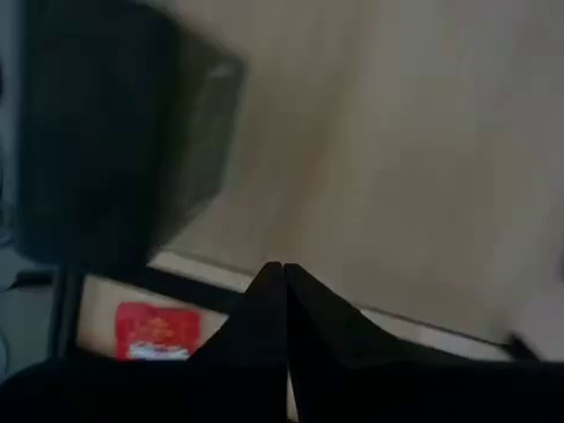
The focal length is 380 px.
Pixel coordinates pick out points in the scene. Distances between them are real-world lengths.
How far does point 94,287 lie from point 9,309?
50.85 inches

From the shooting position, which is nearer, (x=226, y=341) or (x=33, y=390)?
(x=33, y=390)

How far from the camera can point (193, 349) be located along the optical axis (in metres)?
0.34

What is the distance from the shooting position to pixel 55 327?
1.091 feet

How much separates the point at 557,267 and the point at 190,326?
297mm

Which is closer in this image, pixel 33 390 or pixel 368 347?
pixel 33 390

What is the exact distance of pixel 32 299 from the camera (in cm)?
127.2

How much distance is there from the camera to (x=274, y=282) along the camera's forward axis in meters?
0.09

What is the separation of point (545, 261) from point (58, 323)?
16.21 inches

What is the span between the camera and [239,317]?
7.1cm

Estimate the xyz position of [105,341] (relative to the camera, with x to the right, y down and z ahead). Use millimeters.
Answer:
(-168, 123, 346)

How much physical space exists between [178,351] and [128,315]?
56 mm

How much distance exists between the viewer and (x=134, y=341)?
34.1 cm

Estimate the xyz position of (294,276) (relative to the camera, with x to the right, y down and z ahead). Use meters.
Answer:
(0.003, 0.016, 0.094)

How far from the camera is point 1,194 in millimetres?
1171

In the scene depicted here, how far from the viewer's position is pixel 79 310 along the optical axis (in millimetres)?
339

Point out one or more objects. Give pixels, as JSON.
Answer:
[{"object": "tin", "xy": [114, 131]}]
